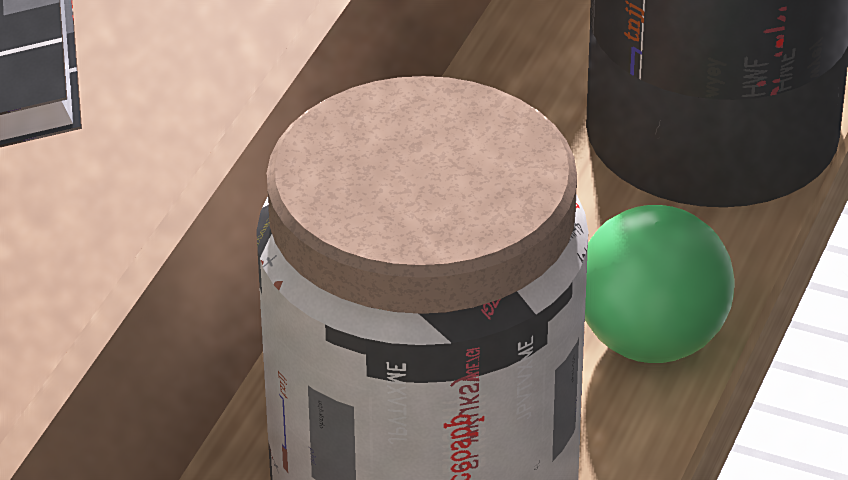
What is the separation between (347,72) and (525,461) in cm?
15.4

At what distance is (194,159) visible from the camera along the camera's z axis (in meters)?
0.879

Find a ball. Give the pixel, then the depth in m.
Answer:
[657, 284], 0.788 m

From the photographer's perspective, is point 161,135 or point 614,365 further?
point 161,135

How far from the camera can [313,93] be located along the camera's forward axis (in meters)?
0.808

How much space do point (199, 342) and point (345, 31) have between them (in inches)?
4.04

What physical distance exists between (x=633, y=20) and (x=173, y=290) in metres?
0.168

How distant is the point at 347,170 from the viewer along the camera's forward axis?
70.1 centimetres

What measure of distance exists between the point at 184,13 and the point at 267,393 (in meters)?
0.226

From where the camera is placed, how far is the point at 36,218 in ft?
2.821

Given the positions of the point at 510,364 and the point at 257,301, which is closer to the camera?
the point at 510,364

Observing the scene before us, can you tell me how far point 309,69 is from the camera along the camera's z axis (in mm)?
801

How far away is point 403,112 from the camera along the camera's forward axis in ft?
2.354

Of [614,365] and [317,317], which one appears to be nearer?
[317,317]

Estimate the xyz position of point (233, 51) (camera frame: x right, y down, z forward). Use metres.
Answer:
(-0.059, -0.058, 0.918)

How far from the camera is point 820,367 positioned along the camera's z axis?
1733mm

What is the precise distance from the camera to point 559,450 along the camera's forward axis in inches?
28.91

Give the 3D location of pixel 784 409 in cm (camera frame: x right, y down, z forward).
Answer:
(20.6, 9.7, 170.7)
